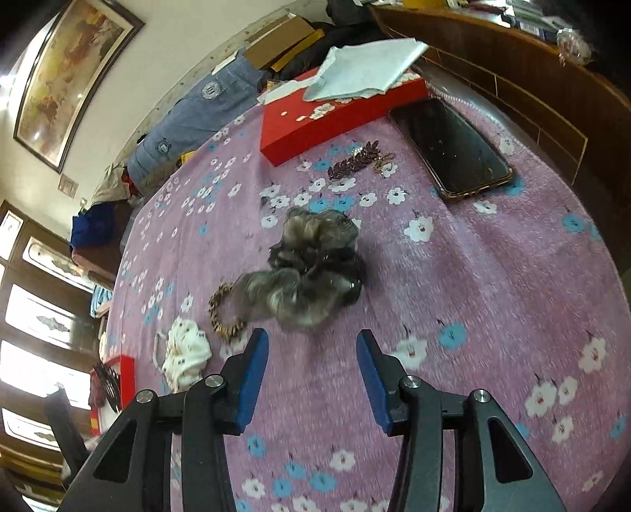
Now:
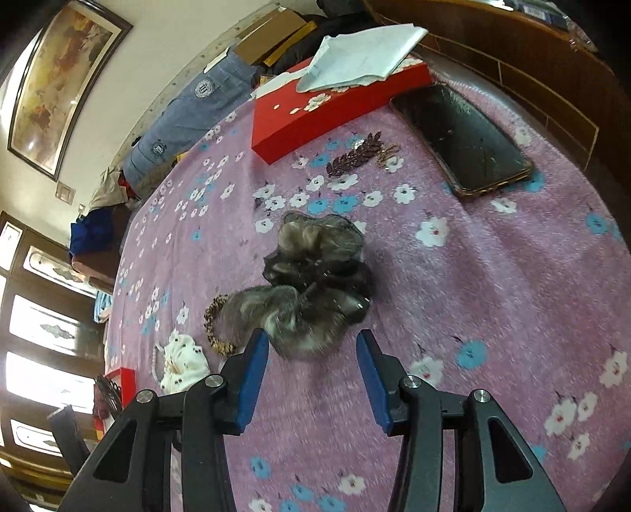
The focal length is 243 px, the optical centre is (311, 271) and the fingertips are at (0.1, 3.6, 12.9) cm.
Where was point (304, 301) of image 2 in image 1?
[304, 281]
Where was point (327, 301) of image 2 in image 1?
[325, 282]
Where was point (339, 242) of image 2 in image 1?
[336, 233]
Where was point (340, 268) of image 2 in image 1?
[337, 254]
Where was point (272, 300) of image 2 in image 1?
[277, 280]
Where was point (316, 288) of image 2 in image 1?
[315, 271]
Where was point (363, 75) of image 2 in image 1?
[365, 88]
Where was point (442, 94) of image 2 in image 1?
[438, 107]
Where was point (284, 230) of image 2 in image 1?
[289, 222]
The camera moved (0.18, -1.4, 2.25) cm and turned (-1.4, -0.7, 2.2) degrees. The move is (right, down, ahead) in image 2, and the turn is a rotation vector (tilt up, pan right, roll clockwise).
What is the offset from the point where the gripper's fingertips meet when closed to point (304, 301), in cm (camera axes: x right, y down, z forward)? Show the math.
Same point in image 1: (304, 281)
Lens distortion: small
Without the rotation = (304, 281) rotated by (1.4, 0.7, -2.2) degrees = (307, 275)
Parallax in y = 275 − 301 = -26 px
Pixels from centre = 275 − 271 = 4 px
Depth = (focal length × move down − pixels from centre × move ahead) / parallax = (243 × (-1.4) − 4 × 2.25) / (-26) = (-340.2 − 9) / (-26) = -349.2 / (-26) = 13.4 cm
Right of the camera = (x − centre x) × depth / focal length = (304 − 311) × 13.4 / 243 = -0.4 cm
Down from the camera = (y − centre y) × depth / focal length = (301 − 271) × 13.4 / 243 = 1.7 cm
Offset = (right, down, depth) − fingertips = (-0.4, 1.7, 13.4) − (0.1, 3.6, 12.9) = (-0.5, -1.9, 0.5) cm
If I closed now, would that point be between the fingertips? maybe
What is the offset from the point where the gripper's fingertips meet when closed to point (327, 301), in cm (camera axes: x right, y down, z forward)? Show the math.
Same point in image 1: (325, 282)
Lens distortion: small
Without the rotation = (325, 282) rotated by (1.4, 0.7, -2.2) degrees = (328, 275)
Parallax in y = 275 − 301 = -26 px
Pixels from centre = 275 − 271 = 4 px
Depth = (focal length × move down − pixels from centre × move ahead) / parallax = (243 × (-1.4) − 4 × 2.25) / (-26) = (-340.2 − 9) / (-26) = -349.2 / (-26) = 13.4 cm
Right of the camera = (x − centre x) × depth / focal length = (327 − 311) × 13.4 / 243 = 0.9 cm
Down from the camera = (y − centre y) × depth / focal length = (301 − 271) × 13.4 / 243 = 1.7 cm
Offset = (right, down, depth) − fingertips = (0.9, 1.7, 13.4) − (0.1, 3.6, 12.9) = (0.8, -1.9, 0.5) cm
If I closed now, would that point be between the fingertips? no
